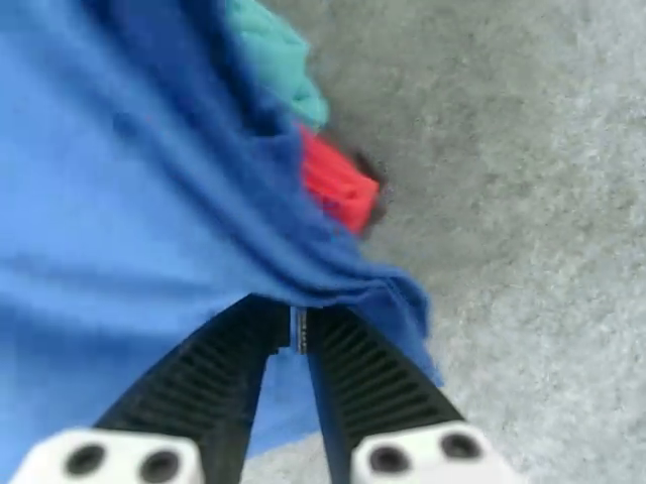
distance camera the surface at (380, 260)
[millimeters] roughly 183 millimeters
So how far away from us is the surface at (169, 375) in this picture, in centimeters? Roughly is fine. roughly 9 centimeters
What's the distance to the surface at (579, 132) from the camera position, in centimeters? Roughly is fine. roughly 16 centimeters
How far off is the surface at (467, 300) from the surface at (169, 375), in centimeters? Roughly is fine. roughly 13 centimeters
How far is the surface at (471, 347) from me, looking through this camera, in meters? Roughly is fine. roughly 0.19 meters
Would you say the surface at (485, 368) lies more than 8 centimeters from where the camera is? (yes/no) yes
